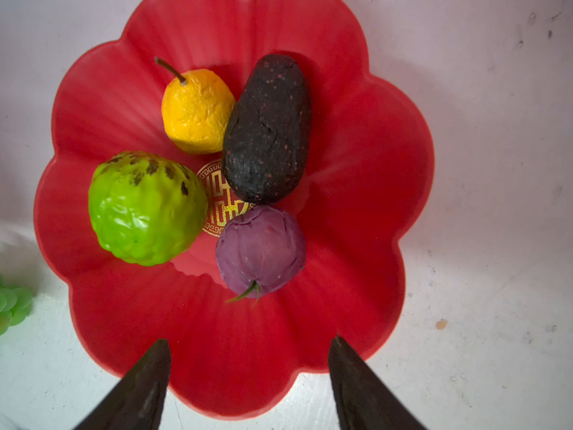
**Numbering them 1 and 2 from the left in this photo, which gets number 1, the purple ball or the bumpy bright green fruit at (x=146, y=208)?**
the bumpy bright green fruit

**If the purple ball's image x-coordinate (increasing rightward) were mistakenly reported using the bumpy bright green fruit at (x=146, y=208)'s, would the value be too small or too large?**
too small

